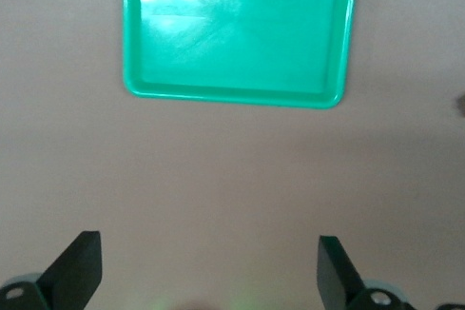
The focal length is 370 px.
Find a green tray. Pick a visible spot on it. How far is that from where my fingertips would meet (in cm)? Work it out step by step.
Where the fingertips would meet: pixel (210, 256), depth ≈ 16.4 cm
Green tray: pixel (240, 10), depth ≈ 55.9 cm
Ahead = object depth - fingertip depth = 55.9 - 16.4 = 39.5 cm
Right of the fingertips ≈ 2.1 cm
Down from the fingertips ≈ -22.3 cm
Straight-line distance = sqrt(ahead^2 + right^2 + down^2) = sqrt(39.5^2 + 2.1^2 + (-22.3)^2) = 45.4 cm
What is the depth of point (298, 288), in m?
0.67
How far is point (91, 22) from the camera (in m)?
0.57
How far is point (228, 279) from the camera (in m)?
0.67
